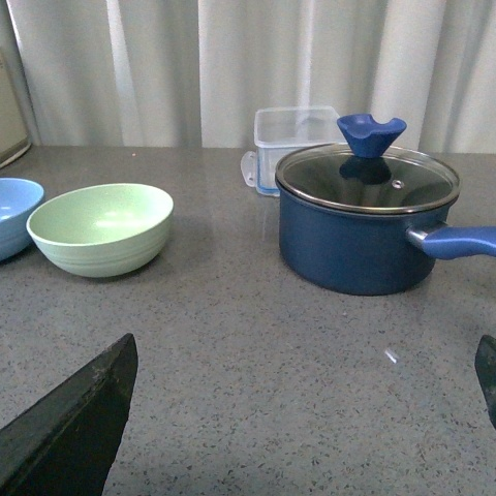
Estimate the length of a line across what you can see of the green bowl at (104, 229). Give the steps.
Physical size: about 12.6 cm
Opposite edges: (28, 230), (169, 230)
Size in pixels = 169 - 28 = 141 px
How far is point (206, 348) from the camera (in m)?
0.317
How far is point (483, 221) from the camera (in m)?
0.506
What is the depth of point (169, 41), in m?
0.693
